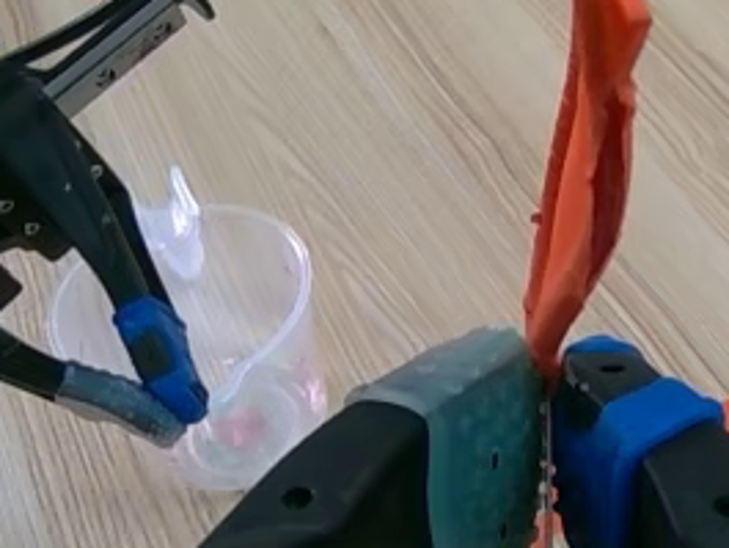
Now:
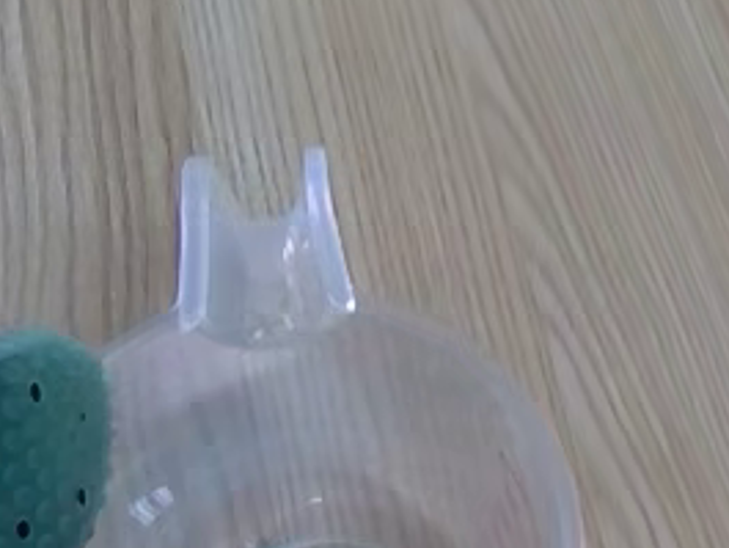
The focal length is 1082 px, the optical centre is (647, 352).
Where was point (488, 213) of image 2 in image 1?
[298, 225]
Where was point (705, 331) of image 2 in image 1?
[430, 252]
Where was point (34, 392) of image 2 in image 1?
on the gripper
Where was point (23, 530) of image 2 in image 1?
on the gripper
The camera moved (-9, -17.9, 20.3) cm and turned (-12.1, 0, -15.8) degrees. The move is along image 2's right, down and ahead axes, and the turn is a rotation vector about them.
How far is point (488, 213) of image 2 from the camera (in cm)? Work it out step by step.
Same point in image 1: (298, 225)
Lens distortion: small
Corrected for the turn = (298, 225) rotated by (12.1, 0, 15.8) degrees = (361, -111)
Disparity in y = -111 − 213 = -324 px
Pixels from centre = -111 − 352 = -463 px
Depth = (focal length × move down − pixels from centre × move ahead) ÷ disparity = (1082 × (-17.9) − (-463) × 20.3) ÷ (-324) = (-19367.8 − (-9398.9)) ÷ (-324) = -9968.9 ÷ (-324) = 30.8 cm
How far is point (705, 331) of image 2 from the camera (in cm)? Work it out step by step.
Same point in image 1: (430, 252)
Lens distortion: small
Corrected for the turn = (430, 252) rotated by (12.1, 0, 15.8) degrees = (489, -43)
Disparity in y = -43 − 331 = -374 px
Pixels from centre = -43 − 352 = -395 px
Depth = (focal length × move down − pixels from centre × move ahead) ÷ disparity = (1082 × (-17.9) − (-395) × 20.3) ÷ (-374) = (-19367.8 − (-8018.5)) ÷ (-374) = -11349.3 ÷ (-374) = 30.3 cm
